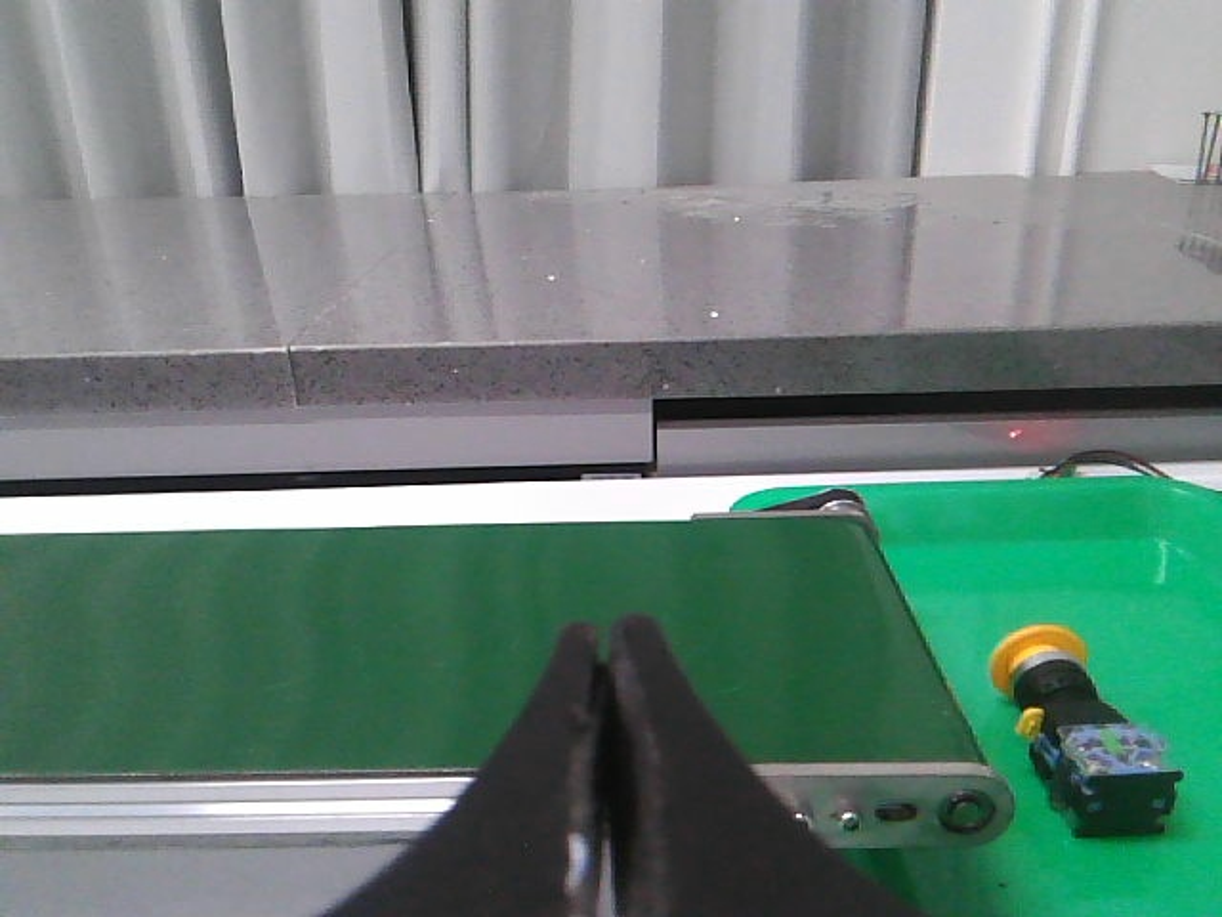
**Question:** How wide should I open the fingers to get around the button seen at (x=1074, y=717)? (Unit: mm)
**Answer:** 36 millimeters

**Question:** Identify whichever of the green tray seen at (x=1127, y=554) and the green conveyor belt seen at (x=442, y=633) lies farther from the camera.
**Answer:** The green tray

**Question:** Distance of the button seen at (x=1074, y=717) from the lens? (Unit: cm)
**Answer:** 34.6 centimeters

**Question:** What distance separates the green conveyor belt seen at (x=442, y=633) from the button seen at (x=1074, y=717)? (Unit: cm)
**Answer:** 23.2 centimeters

